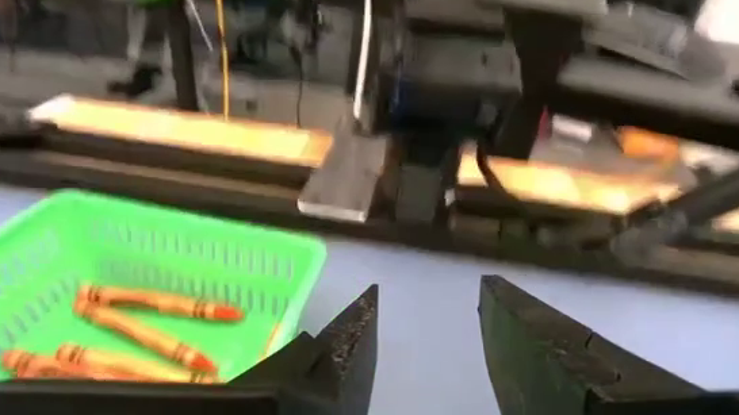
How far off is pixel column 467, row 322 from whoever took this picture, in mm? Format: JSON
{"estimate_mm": 253}
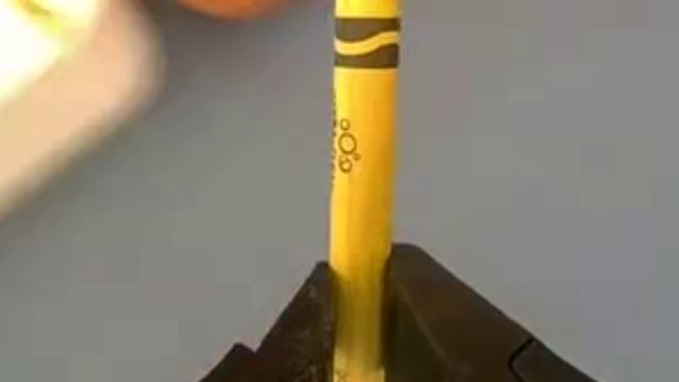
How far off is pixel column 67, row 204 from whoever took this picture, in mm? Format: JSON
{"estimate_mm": 259}
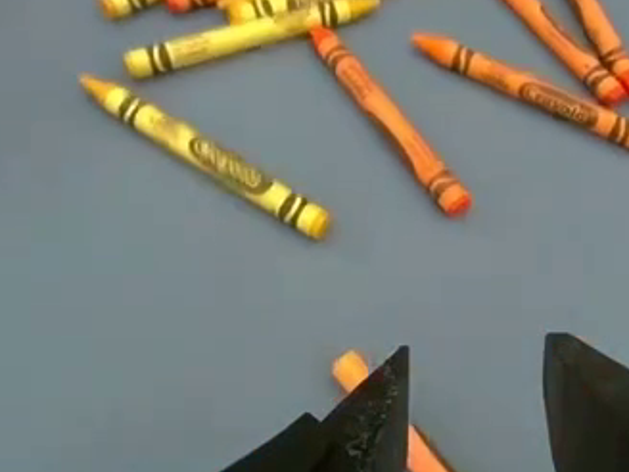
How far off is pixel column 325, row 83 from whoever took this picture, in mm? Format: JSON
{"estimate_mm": 213}
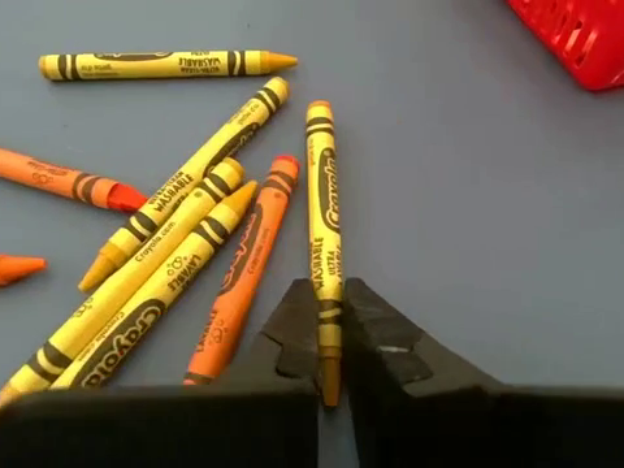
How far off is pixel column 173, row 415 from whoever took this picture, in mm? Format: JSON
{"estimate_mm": 33}
